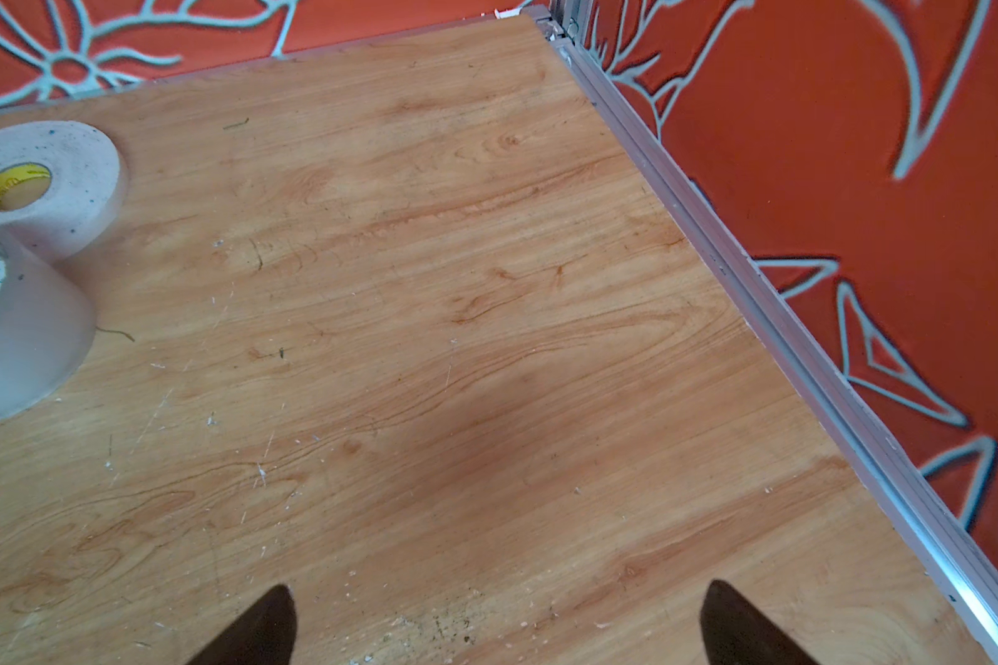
[INFO] L/R of the tape roll at pixel 11,361 w.r.t. gripper: Left
[INFO] forward distance from the fingertips along the approach axis to the tape roll at pixel 11,361: 5.1 in
